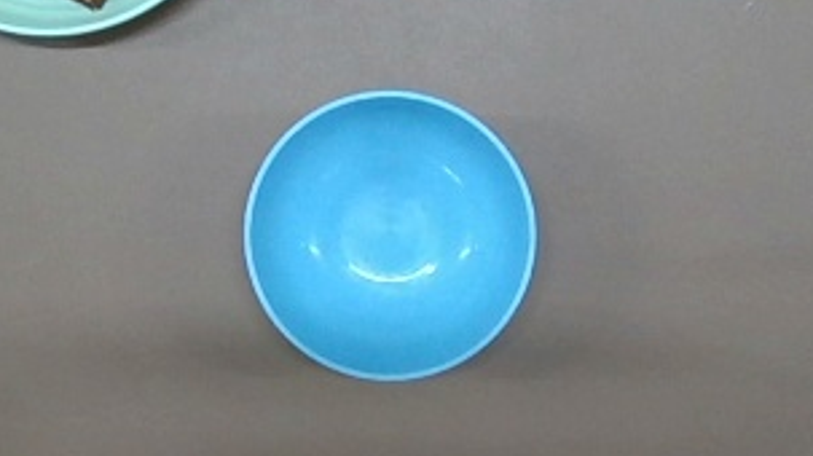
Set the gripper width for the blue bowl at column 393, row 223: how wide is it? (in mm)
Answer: 138 mm.
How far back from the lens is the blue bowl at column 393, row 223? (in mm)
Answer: 531 mm.
